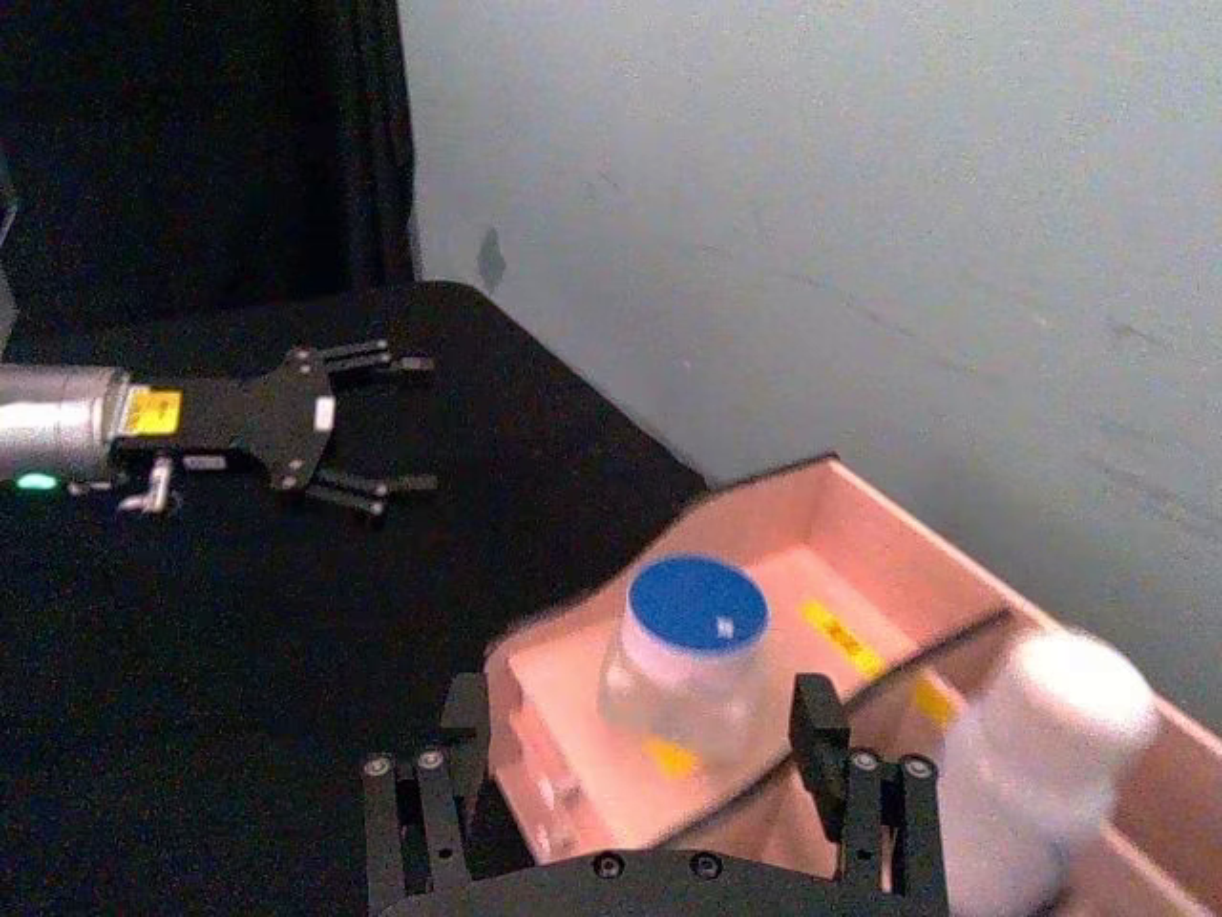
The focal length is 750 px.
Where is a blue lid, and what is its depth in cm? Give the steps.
Pixel: (694, 639)
Edge pixels: (633, 583), (764, 627)
Size in pixels = sqrt((764 - 633)^2 + (627 - 583)^2) = 138 px
Real size: about 4.8 cm
Distance from the camera = focal length * real size / size in pixels = 750 * 4.8 / 138 = 26.1 cm
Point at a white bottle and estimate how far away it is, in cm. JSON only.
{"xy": [1039, 746], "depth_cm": 19.4}
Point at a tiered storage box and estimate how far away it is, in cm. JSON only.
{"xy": [575, 671], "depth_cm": 31.9}
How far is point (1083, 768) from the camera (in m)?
0.19
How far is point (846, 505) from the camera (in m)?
0.37
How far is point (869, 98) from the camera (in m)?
0.39
